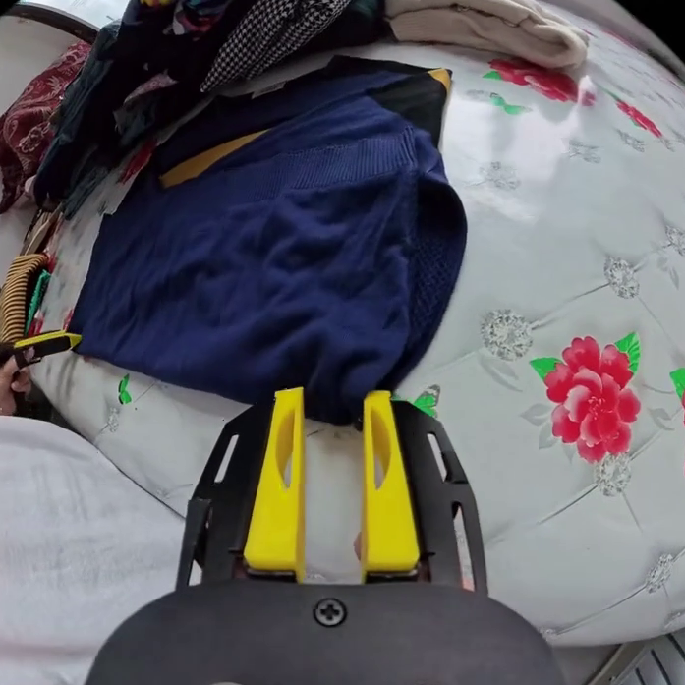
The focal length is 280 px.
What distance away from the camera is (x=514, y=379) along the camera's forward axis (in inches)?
6.25

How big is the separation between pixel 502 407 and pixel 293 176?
10.42 inches

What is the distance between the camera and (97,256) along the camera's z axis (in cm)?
36.1

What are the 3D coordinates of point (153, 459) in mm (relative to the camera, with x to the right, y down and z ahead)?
(-195, 113, 224)

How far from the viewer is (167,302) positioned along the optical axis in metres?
0.259

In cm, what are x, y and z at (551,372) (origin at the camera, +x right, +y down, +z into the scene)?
(13.8, 1.3, 15.3)

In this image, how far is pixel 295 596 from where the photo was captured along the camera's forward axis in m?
0.037

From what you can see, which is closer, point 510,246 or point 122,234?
point 510,246

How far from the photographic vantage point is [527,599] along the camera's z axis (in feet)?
0.354

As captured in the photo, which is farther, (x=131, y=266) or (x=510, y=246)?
(x=131, y=266)

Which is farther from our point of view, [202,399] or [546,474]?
[202,399]

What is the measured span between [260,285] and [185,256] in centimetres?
11.3

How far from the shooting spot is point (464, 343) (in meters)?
0.174

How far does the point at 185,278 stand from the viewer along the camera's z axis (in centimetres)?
25.3

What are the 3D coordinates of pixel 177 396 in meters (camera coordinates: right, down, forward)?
(-0.157, 0.046, 0.229)

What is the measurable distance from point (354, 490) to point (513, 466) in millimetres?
105

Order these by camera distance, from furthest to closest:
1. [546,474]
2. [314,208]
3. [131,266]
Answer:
[131,266] > [314,208] > [546,474]

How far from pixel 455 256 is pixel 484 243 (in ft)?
0.092

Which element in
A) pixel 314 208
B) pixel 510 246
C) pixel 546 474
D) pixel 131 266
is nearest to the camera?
pixel 546 474

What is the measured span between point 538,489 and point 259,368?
0.208 meters

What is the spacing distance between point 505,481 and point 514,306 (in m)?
0.114

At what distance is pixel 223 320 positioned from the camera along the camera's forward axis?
0.222 meters

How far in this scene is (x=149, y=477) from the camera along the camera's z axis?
0.729 feet
